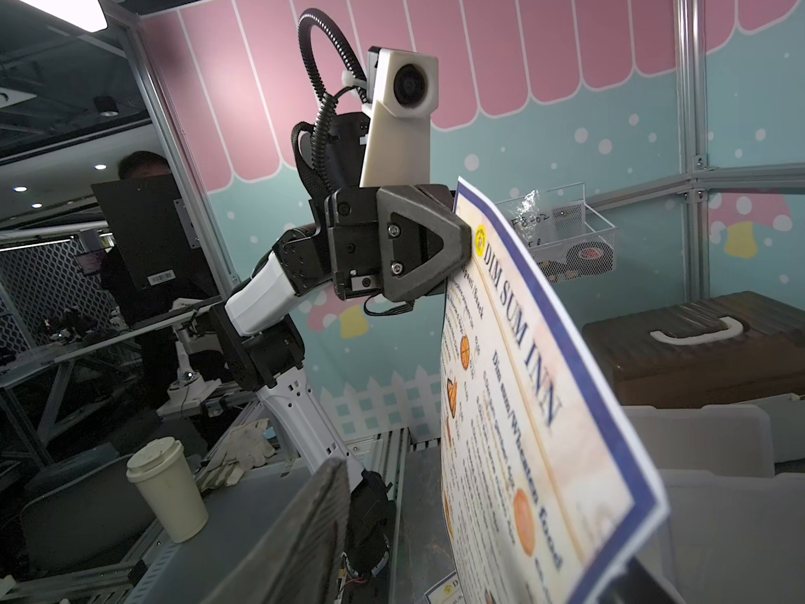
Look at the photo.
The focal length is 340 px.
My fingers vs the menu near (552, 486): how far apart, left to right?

Right by 0.026 metres

